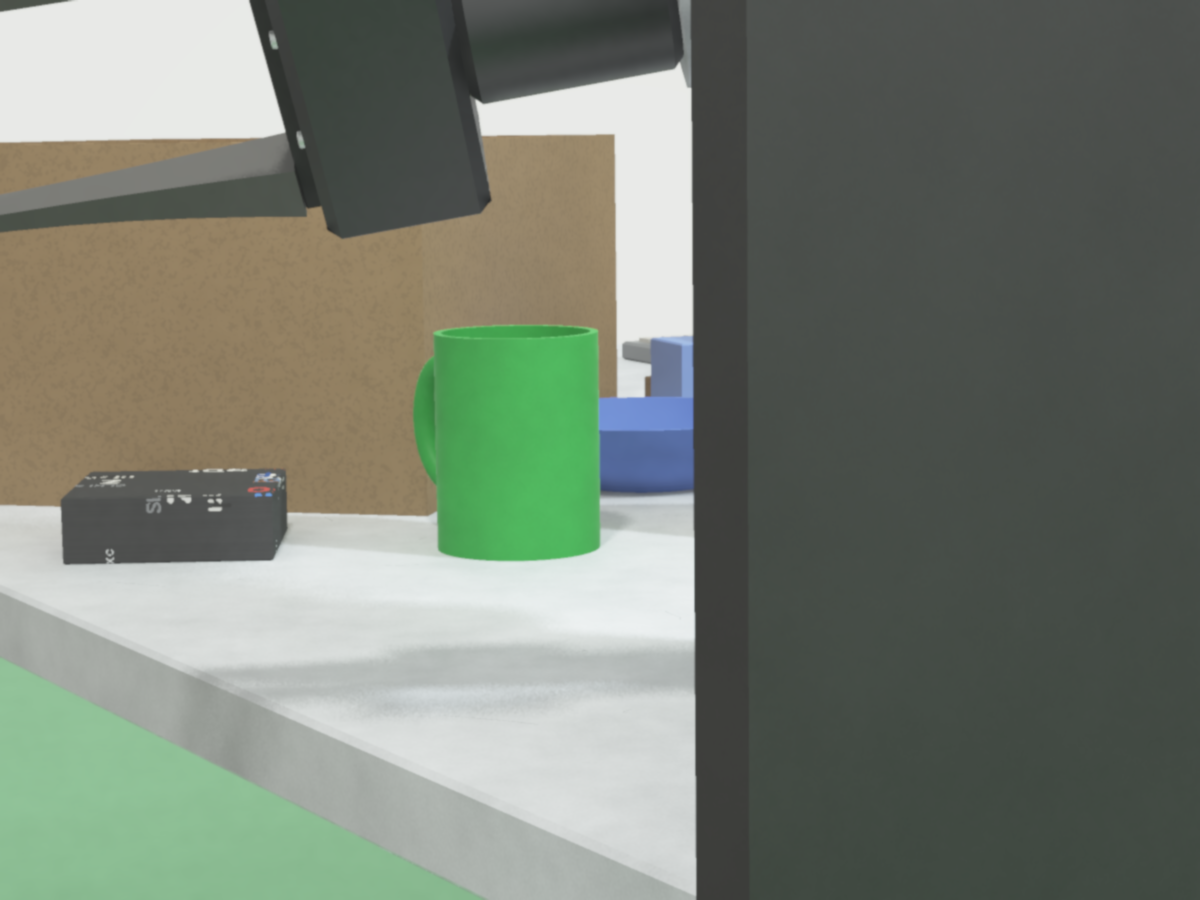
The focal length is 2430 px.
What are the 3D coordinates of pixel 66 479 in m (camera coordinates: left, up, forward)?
(0.251, -0.014, 1.147)

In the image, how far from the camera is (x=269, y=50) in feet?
2.205

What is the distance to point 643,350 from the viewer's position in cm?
179.7

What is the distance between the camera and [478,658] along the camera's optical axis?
0.814 meters

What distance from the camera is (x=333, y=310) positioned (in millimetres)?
1106

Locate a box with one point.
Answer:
(175, 516)

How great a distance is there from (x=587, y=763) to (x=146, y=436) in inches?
20.08

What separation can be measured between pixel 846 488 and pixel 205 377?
0.635 m

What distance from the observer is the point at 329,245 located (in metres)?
1.103

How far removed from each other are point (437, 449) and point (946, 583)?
0.480 m

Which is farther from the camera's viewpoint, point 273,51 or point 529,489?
point 529,489

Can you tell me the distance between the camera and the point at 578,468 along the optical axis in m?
1.000

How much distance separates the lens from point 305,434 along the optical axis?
111.7 centimetres

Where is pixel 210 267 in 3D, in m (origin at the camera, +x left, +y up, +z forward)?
(0.179, 0.084, 1.117)

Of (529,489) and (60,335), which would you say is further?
(60,335)

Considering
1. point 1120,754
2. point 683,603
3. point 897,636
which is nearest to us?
point 897,636

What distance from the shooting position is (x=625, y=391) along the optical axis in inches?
63.56

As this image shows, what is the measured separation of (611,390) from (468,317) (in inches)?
12.50
